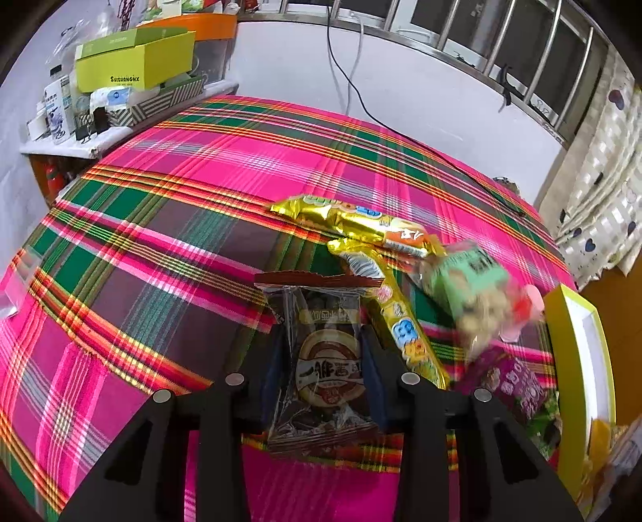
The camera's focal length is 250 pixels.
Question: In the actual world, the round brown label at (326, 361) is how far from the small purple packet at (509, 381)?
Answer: Estimated: 11.2 cm.

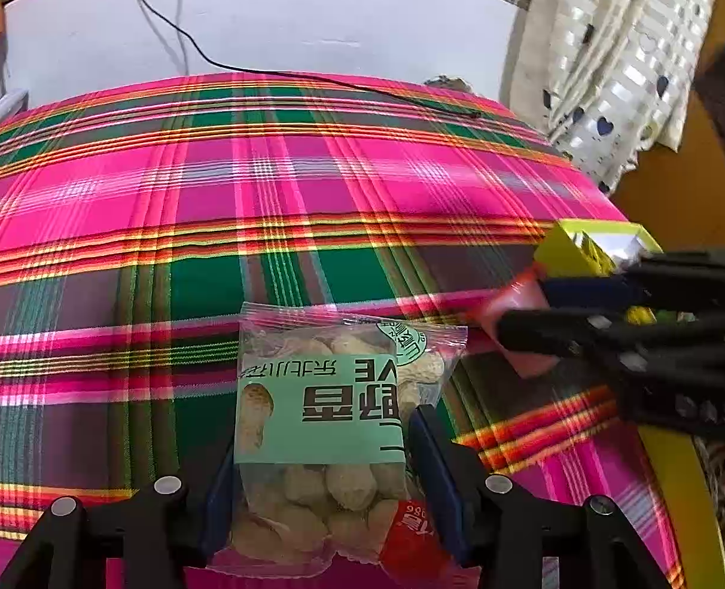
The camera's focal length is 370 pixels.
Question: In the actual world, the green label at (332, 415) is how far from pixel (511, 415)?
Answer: Estimated: 10.3 cm.

